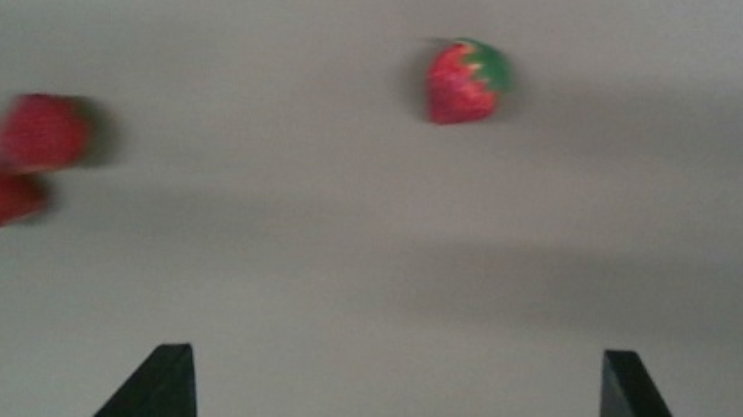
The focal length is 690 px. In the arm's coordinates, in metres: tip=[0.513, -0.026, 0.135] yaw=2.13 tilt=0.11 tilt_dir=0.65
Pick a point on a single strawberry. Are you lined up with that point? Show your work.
Single strawberry: pixel (464, 81)
Where the gripper would land: (418, 176)
Error right in the picture ≈ 0.020 m
Error up in the picture ≈ 0.047 m
Picture right, in the arm's axes = (cos(yaw), sin(yaw)) = (cos(2.13), sin(2.13)) = (-0.531, 0.848)
Picture up, in the arm's axes = (-sin(yaw), cos(yaw)) = (-0.848, -0.531)
Move = error right × picture right + error up × picture up = 0.020 × (-0.531, 0.848) + 0.047 × (-0.848, -0.531) = (-0.050, -0.008) m
Goal = tip + move = (0.513, -0.026) + (-0.050, -0.008) = (0.463, -0.034) m
Length of the move = √((-0.050)² + (-0.008)²) = 0.051 m
Lined up (within 0.02 m)? 0.051 ≥ 0.02, so no
